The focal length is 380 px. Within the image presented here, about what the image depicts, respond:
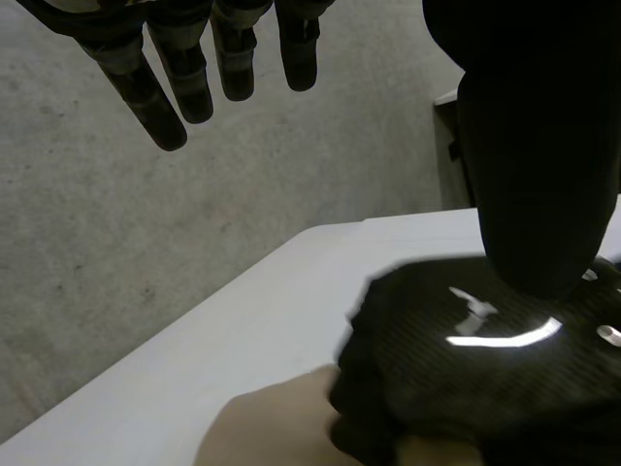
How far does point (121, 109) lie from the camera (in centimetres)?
81.2

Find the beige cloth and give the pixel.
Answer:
(271,427)
